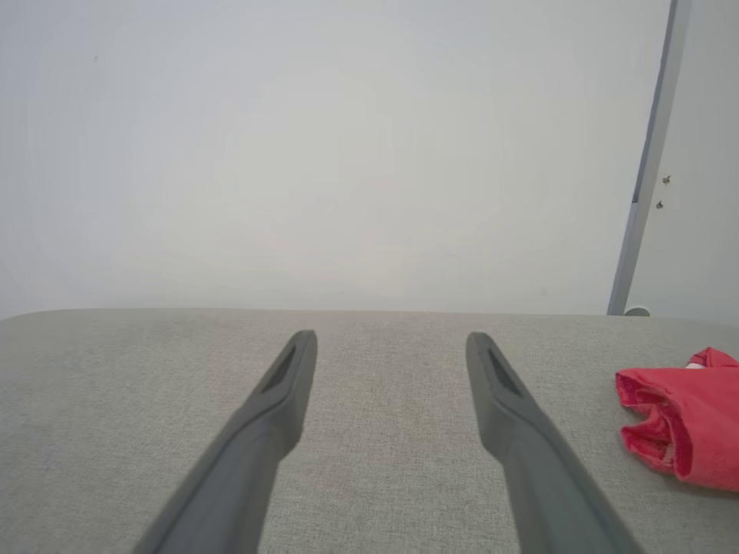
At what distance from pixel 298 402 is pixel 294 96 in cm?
54.2

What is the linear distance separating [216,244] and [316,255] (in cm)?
16.8

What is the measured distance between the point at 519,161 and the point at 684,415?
1.320ft

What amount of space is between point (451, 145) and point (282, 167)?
246 millimetres

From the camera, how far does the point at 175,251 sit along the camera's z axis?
0.654 m

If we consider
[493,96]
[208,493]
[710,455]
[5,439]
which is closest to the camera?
[208,493]

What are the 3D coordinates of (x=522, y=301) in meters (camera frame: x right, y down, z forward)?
(0.245, 0.039, 0.594)

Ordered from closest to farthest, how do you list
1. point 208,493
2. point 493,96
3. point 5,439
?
point 208,493, point 5,439, point 493,96

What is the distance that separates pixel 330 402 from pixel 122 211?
542mm

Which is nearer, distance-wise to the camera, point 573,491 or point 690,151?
point 573,491

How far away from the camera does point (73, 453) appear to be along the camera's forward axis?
0.935ft

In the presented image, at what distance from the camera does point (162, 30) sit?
532 mm

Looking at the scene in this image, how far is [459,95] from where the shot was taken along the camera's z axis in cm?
51.3

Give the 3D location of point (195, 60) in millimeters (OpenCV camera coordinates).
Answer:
(-236, -294, 541)

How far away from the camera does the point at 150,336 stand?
0.453 m

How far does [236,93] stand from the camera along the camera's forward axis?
0.551 metres

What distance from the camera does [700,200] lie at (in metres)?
0.543

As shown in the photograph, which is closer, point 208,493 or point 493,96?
point 208,493

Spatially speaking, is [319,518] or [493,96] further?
[493,96]

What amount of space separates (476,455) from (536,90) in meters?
0.465

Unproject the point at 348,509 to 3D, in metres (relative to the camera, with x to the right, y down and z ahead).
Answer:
(-0.013, 0.142, 0.221)

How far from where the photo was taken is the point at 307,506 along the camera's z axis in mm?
226

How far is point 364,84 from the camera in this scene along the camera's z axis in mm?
524
